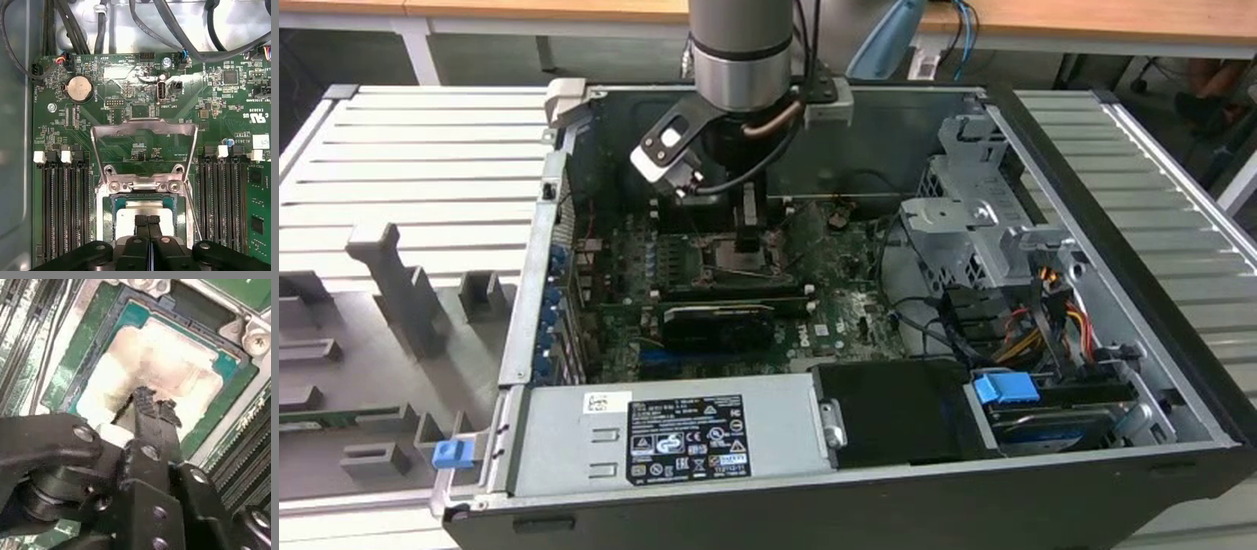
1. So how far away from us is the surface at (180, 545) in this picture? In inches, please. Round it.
3
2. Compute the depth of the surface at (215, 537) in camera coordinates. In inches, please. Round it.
4
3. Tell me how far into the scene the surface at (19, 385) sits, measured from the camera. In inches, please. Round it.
7
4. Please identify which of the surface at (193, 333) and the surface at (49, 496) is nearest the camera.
surface at (49, 496)
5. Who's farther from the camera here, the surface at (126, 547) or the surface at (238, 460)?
surface at (238, 460)
